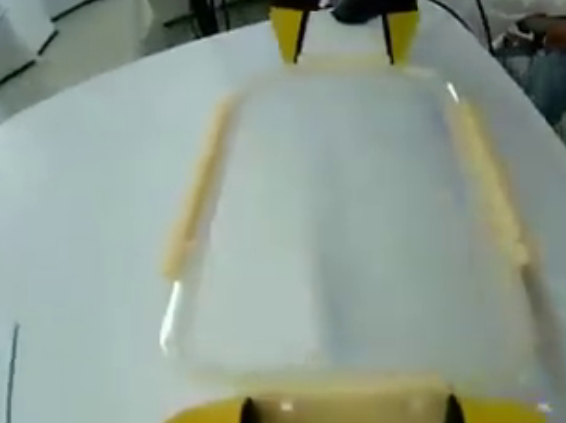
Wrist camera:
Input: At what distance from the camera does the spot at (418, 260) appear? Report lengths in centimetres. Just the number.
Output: 25.4
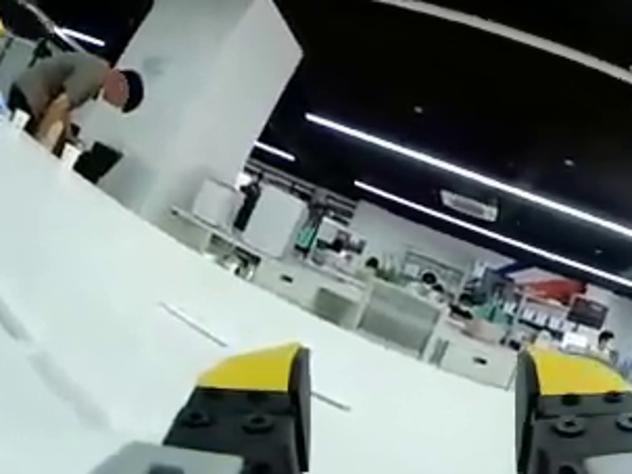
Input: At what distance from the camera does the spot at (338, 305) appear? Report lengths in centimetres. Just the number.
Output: 256.4
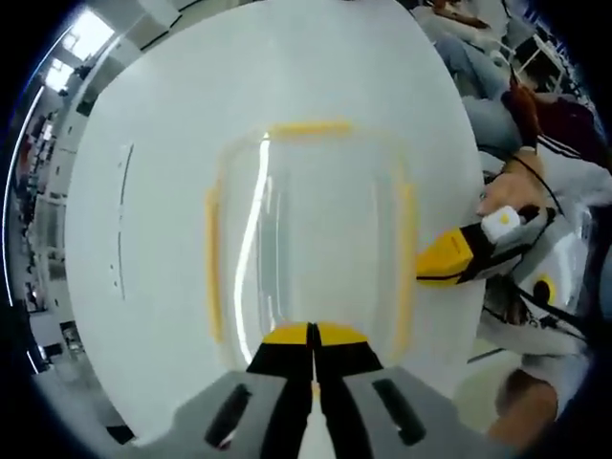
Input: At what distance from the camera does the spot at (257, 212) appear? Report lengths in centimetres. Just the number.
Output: 21.1
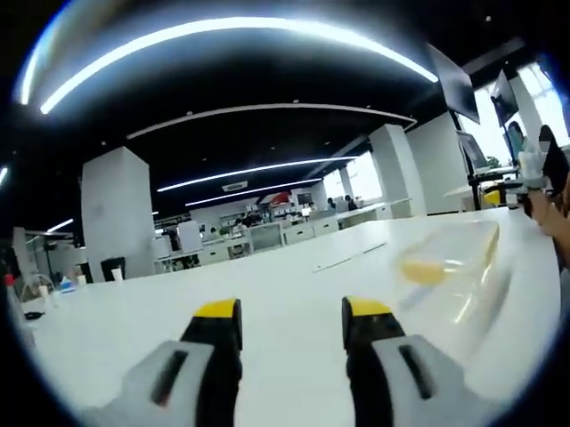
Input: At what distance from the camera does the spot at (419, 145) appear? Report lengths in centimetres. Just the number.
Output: 396.7
